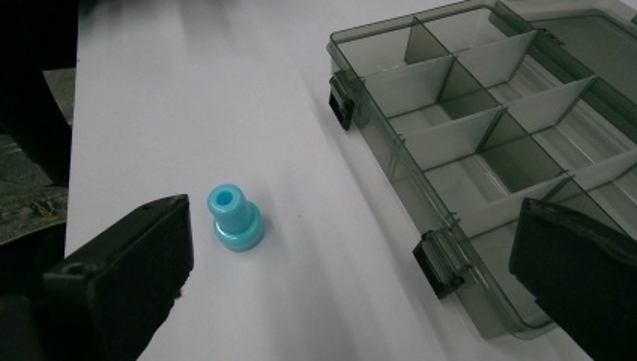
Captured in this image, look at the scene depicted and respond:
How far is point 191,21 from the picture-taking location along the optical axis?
1.011 ft

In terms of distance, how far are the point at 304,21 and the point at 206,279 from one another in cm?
24.1

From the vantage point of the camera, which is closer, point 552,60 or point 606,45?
point 552,60

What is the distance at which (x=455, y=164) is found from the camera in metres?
0.206

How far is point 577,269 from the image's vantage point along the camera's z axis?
0.222ft

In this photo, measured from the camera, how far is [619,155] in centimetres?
15.7

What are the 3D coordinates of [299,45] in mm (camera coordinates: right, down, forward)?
(-16, -116, 282)

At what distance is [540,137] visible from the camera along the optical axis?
215 mm

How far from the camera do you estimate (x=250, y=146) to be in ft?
0.729

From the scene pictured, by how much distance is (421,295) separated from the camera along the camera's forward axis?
0.164 m

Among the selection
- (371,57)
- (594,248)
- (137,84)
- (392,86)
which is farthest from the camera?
(137,84)

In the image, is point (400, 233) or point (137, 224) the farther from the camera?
point (400, 233)

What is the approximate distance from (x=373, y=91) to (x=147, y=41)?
8.69 inches

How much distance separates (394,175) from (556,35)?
0.668ft

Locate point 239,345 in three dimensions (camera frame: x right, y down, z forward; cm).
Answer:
(-3.7, 7.9, 15.5)

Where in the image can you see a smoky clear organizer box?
[487,142]

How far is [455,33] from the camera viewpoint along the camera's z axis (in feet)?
0.827

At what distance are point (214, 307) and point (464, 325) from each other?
124mm
